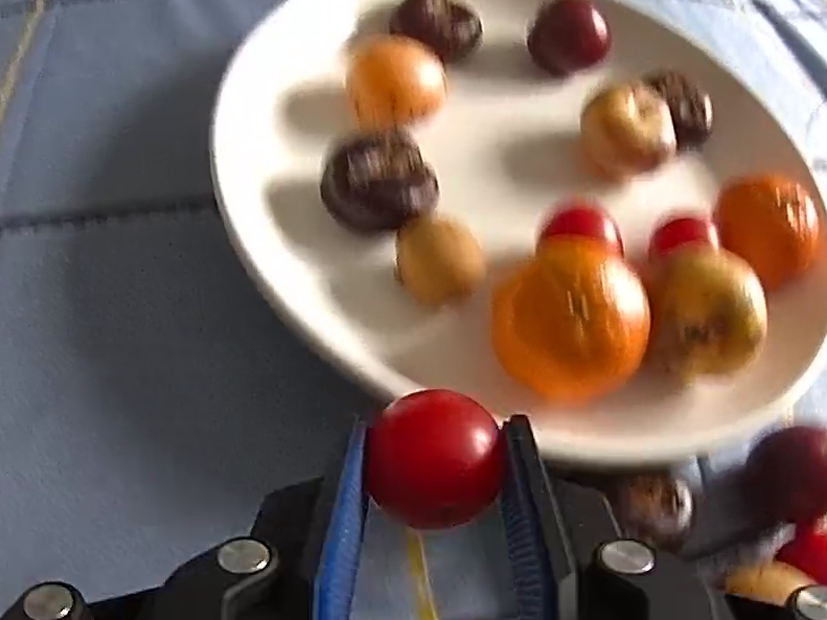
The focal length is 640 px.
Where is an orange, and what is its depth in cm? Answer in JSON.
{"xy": [572, 313], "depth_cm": 17.3}
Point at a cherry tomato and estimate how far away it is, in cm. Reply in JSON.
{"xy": [432, 450], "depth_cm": 11.2}
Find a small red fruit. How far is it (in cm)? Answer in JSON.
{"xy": [577, 219], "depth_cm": 21.2}
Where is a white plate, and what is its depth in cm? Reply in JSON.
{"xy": [502, 134], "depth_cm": 27.0}
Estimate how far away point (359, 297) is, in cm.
20.9
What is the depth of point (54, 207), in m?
0.221
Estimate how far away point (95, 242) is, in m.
0.217
